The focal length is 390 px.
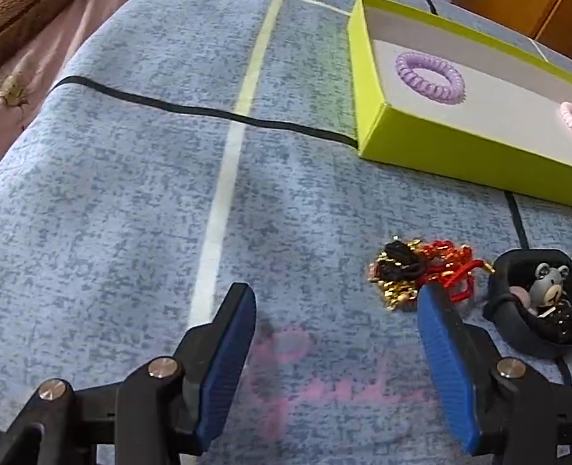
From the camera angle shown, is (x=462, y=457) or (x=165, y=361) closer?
(x=165, y=361)

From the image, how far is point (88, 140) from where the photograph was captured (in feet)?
0.505

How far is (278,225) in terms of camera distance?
0.157 metres

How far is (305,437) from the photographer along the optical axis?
0.113 m

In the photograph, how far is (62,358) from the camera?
4.28 inches

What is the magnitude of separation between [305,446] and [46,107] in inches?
7.09

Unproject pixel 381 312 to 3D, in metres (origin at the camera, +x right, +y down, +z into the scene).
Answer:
(0.036, 0.031, 0.145)

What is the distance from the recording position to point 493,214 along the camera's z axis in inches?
7.38

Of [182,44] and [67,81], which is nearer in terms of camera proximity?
[67,81]

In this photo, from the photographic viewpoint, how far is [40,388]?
0.073 meters

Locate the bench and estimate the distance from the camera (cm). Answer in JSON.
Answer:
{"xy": [98, 198], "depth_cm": 14.3}

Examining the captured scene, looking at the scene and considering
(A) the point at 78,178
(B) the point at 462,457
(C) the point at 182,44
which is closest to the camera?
(B) the point at 462,457

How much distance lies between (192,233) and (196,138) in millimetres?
50

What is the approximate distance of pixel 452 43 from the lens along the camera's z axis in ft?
0.876

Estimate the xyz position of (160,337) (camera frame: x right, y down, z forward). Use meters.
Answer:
(-0.042, 0.035, 0.122)

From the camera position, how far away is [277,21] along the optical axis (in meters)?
0.249

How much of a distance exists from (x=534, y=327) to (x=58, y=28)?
0.565 meters

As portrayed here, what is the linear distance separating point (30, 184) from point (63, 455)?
11.8 cm
